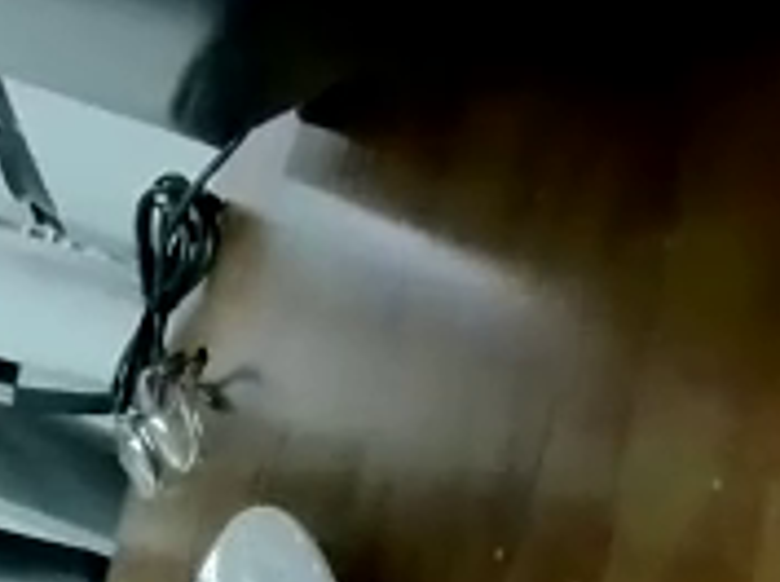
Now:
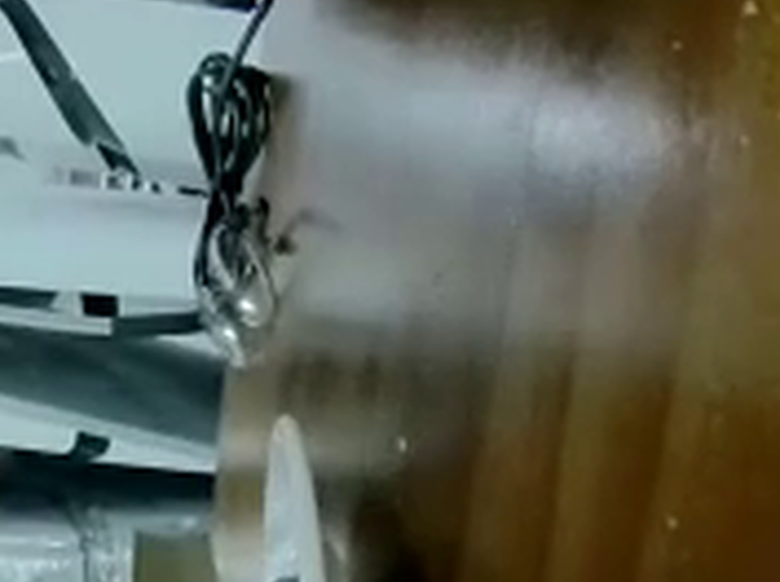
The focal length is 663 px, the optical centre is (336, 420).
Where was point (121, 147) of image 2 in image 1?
[53, 209]
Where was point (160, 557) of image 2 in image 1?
out of view
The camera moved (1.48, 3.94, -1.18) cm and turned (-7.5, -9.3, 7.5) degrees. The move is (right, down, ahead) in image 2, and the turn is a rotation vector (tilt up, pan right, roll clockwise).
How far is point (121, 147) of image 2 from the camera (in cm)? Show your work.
Same point in image 1: (53, 209)
Lens distortion: too large to triangulate
Depth ~ 143.7 cm
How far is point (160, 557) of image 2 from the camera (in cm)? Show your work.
Same point in image 1: out of view, so can't triangulate
Depth ~ 200.0 cm
